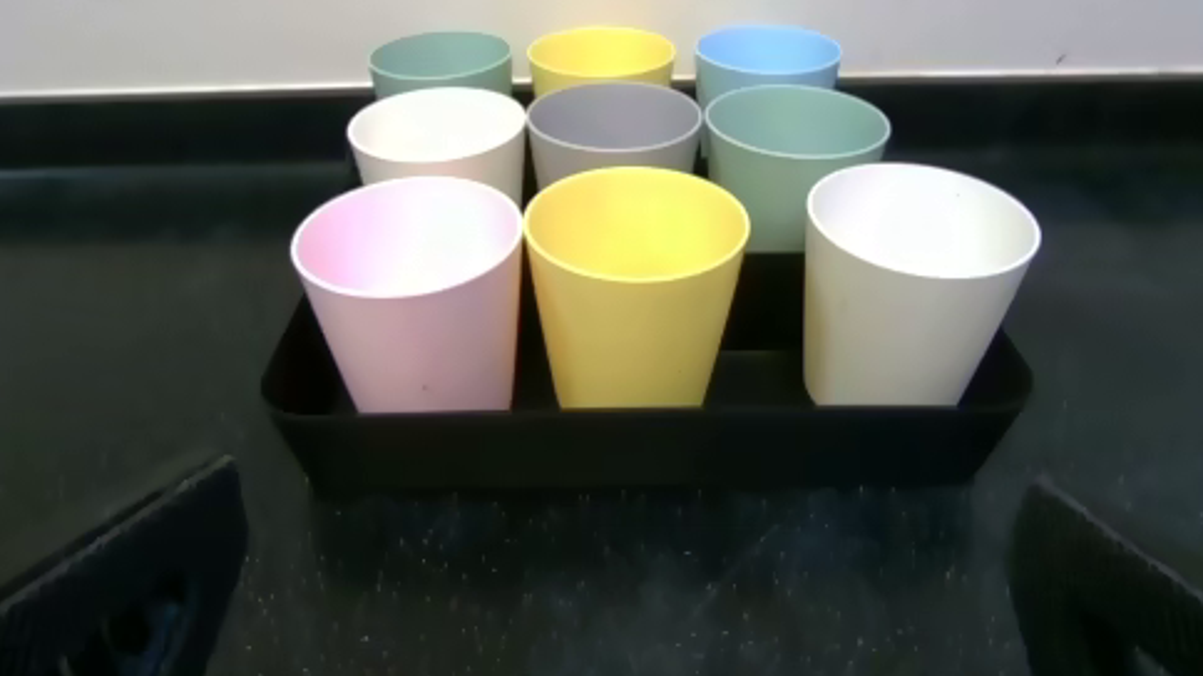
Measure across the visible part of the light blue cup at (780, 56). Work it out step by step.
Physical size ≈ 7.5 cm
Endpoints: (696, 68), (839, 49)
Size in the image = √((839 − 696)² + (68 − 49)²) = 144 px
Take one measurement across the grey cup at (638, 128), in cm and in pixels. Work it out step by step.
Physical size ≈ 7.4 cm
Endpoints: (531, 139), (702, 122)
Size in the image = √((702 − 531)² + (139 − 122)²) = 172 px
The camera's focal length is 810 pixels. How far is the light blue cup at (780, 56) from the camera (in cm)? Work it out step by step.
Distance = focal length × physical size / size in the image = 810 × 7.5 / 144 = 42.2 cm
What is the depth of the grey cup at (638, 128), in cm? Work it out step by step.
Distance = focal length × physical size / size in the image = 810 × 7.4 / 172 = 34.8 cm
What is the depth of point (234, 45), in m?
0.479
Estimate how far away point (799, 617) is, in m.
0.250
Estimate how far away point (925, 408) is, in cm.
26.6
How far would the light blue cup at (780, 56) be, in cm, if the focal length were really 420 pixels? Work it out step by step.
Distance = focal length × physical size / size in the image = 420 × 7.5 / 144 = 21.9 cm
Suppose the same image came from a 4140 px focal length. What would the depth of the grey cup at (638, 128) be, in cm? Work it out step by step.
Distance = focal length × physical size / size in the image = 4140 × 7.4 / 172 = 178.1 cm
